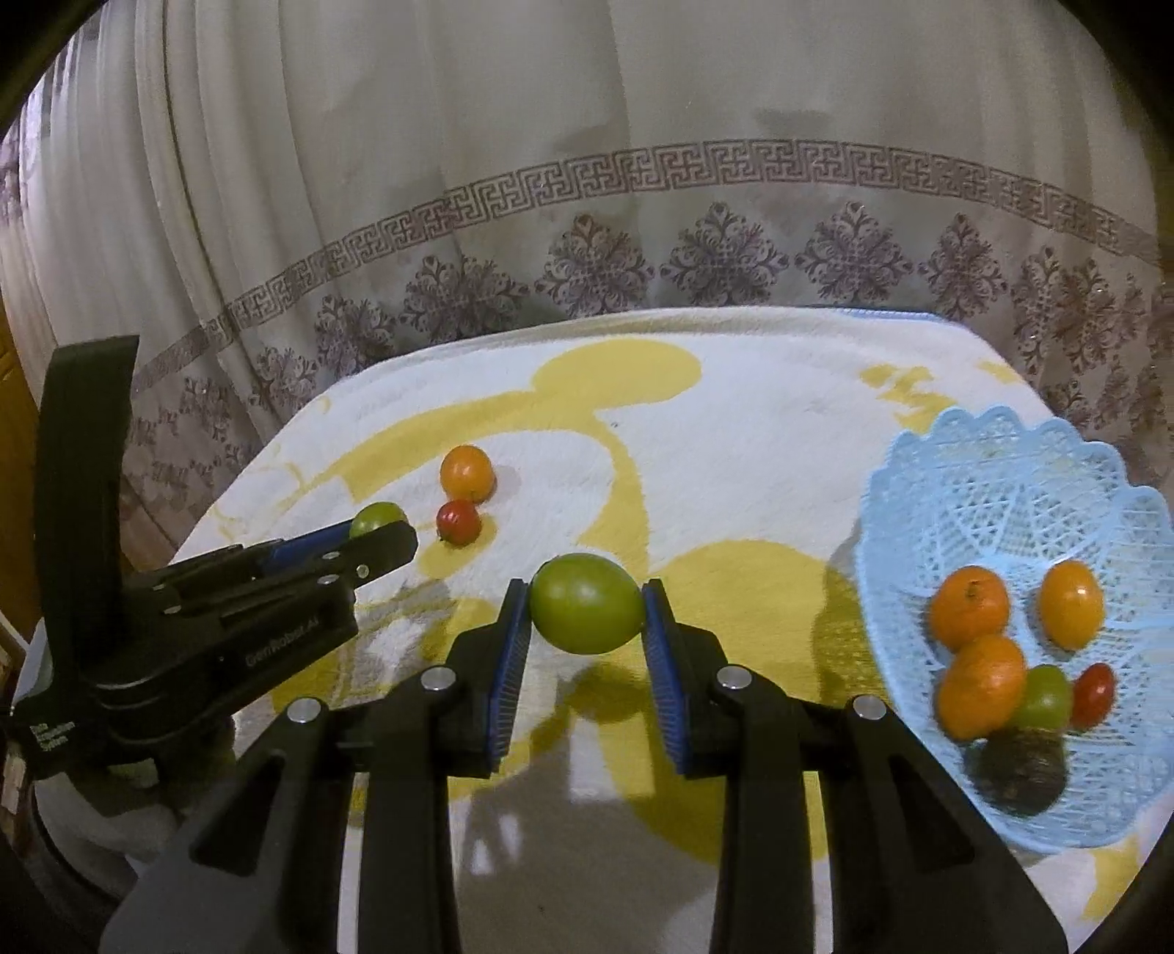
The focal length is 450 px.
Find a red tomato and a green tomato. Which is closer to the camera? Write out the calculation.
Red tomato: pixel (458, 521), depth ≈ 26.0 cm
Green tomato: pixel (585, 601), depth ≈ 11.0 cm
Compare the depths: 11.0 < 26.0
Closer to the camera: green tomato
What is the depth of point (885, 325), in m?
0.327
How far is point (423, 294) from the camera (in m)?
0.535
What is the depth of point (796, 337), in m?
0.353
